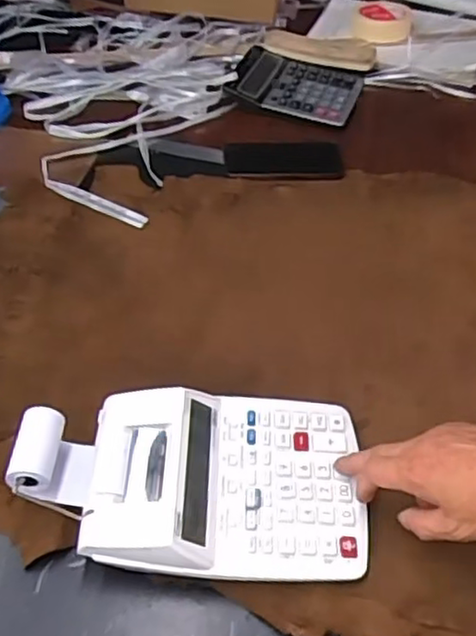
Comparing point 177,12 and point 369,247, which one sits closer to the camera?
point 369,247

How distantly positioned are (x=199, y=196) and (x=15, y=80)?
1.379ft

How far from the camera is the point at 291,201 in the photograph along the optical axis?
84.5cm

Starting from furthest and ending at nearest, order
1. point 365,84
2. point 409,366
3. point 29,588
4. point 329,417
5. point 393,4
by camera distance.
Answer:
1. point 393,4
2. point 365,84
3. point 409,366
4. point 329,417
5. point 29,588

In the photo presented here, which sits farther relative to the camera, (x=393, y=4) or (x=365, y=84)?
(x=393, y=4)

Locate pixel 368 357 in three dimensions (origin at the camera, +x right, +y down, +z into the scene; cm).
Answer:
(13.4, 4.1, 68.0)

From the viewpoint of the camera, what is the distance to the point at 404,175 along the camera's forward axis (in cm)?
90.2

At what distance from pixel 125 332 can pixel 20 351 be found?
0.354 feet

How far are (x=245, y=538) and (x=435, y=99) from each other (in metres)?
0.82

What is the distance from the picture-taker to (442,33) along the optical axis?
1.19m

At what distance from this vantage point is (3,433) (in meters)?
0.61

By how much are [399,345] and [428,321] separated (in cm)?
4.6

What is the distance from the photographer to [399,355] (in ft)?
2.24

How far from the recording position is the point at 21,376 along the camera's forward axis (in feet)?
2.17

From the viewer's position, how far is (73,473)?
56.5cm

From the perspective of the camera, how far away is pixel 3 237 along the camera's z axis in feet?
2.66

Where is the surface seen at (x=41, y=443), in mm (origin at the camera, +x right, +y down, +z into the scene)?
(-153, 98, 527)

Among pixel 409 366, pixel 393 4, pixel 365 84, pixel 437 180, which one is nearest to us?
pixel 409 366

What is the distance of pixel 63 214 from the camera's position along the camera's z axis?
833 mm

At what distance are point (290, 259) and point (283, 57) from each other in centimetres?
50.4

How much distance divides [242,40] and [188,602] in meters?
0.97

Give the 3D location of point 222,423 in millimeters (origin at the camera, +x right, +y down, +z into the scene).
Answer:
(-14, 92, 589)

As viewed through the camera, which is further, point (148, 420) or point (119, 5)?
point (119, 5)
